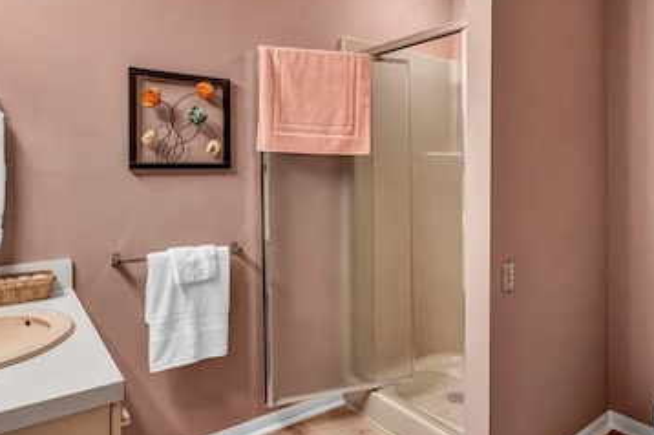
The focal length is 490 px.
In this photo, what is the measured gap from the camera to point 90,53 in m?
1.91

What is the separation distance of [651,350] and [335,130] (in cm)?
177

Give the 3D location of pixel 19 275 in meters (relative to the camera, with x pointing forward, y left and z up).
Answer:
(1.85, 1.01, -0.17)

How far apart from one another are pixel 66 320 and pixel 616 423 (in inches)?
92.6

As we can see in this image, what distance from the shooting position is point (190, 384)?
2265 mm

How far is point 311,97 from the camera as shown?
7.19 ft

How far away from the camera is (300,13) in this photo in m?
2.32

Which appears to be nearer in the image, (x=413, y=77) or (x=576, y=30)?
(x=576, y=30)

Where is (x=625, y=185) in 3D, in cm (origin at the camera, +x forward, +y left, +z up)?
(215, -143, 15)

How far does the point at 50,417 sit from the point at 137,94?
4.24 feet

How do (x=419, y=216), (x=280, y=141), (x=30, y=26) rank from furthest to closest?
(x=419, y=216), (x=280, y=141), (x=30, y=26)

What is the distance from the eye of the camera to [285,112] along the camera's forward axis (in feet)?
7.11

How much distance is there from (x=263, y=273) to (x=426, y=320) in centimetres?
96

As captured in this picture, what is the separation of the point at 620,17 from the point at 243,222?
2.02m

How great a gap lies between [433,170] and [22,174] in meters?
1.78

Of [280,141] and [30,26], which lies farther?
[280,141]

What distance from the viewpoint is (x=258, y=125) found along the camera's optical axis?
87.5 inches

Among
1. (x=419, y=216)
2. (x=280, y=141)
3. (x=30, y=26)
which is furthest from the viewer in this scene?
(x=419, y=216)

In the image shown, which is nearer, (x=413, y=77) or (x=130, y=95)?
(x=130, y=95)

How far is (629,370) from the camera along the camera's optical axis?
2.24m

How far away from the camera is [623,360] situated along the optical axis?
2.25 metres

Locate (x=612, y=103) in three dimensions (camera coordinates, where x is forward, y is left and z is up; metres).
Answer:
(2.14, -1.38, 0.55)

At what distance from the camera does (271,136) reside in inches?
85.0
